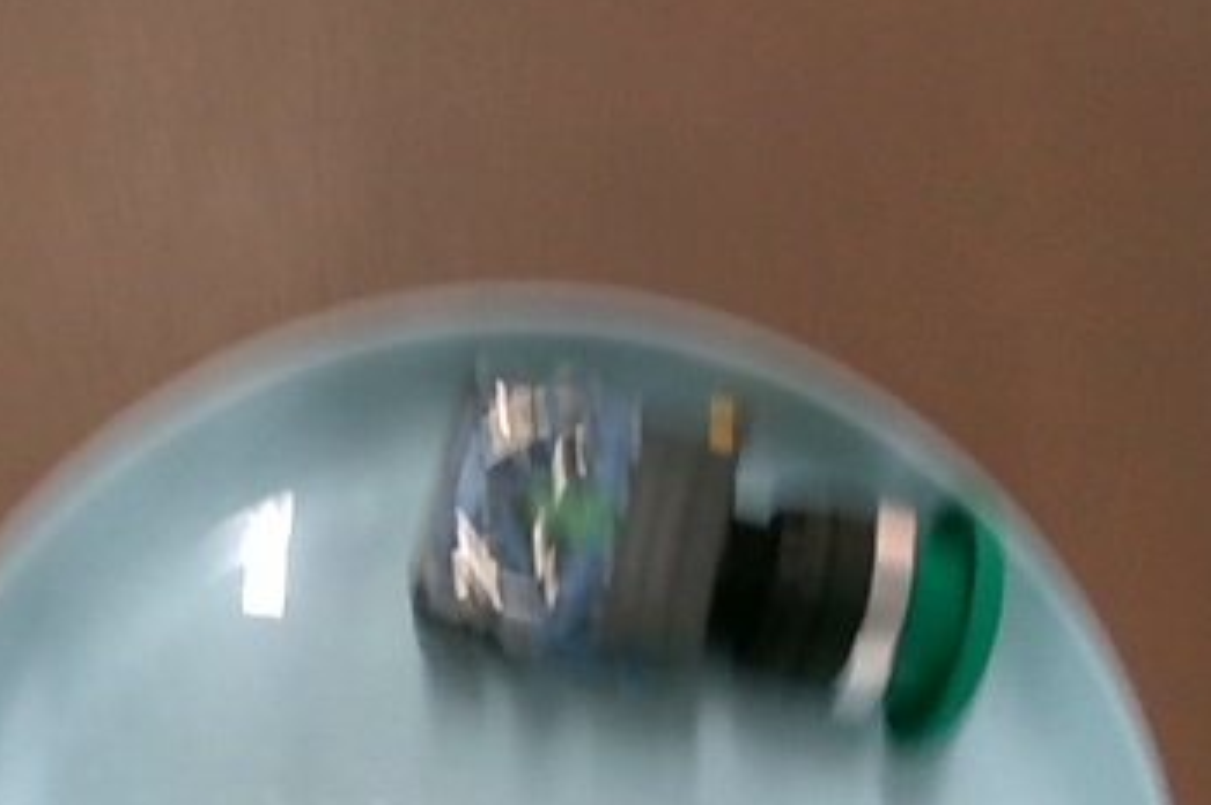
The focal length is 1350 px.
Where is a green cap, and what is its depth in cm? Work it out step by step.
Position in the image: (952, 622)
Edge pixels: (922, 742), (974, 519)
Size in pixels = √((974 − 922)² + (742 − 519)²) = 229 px
True size ≈ 3.2 cm
Depth = focal length × true size / size in pixels = 1350 × 3.2 / 229 = 18.9 cm
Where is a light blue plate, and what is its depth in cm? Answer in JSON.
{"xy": [140, 765], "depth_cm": 19.5}
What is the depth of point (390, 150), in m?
0.216
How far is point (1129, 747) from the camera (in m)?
0.194
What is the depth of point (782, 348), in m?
0.217
